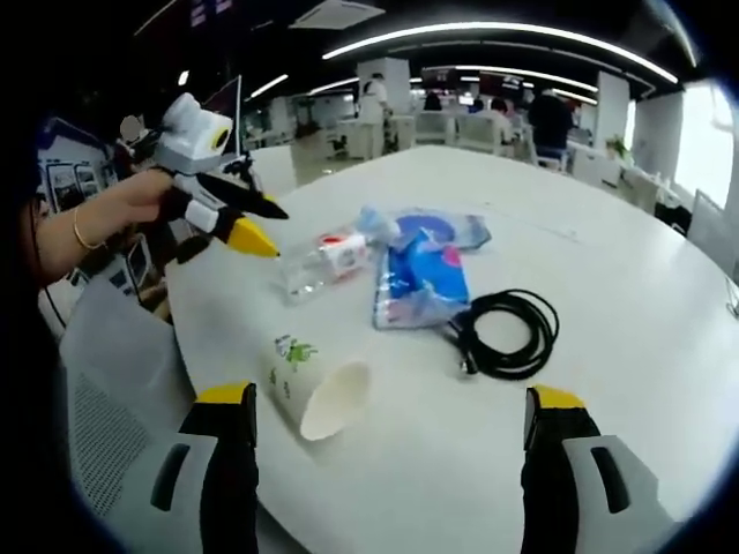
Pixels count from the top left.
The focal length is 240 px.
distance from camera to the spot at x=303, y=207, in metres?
Approximately 0.531 m
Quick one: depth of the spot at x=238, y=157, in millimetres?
Approximately 495 mm
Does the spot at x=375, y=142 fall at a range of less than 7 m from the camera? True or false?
True
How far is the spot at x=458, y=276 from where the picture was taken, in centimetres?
Approximately 29.1 cm
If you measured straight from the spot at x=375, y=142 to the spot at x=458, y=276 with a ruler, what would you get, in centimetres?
Approximately 360.0 cm
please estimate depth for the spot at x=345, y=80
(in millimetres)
Approximately 3971 mm
